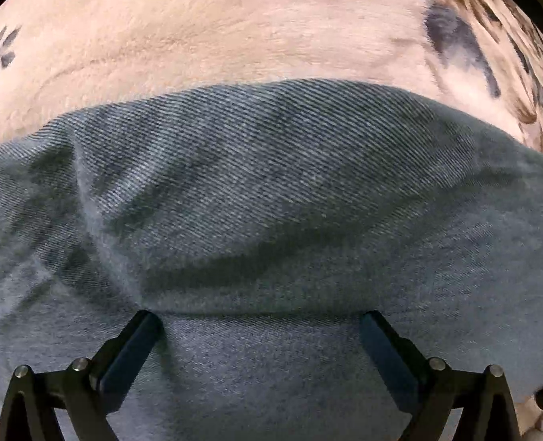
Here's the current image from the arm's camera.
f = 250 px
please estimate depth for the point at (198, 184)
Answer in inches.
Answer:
roughly 2.7 inches
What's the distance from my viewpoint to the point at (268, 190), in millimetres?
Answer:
roughly 69 millimetres
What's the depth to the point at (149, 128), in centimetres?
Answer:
roughly 6.1 centimetres
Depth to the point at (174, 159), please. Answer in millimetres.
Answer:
roughly 63 millimetres
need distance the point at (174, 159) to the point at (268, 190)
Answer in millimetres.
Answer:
roughly 28 millimetres
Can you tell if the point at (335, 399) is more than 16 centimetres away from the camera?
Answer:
no
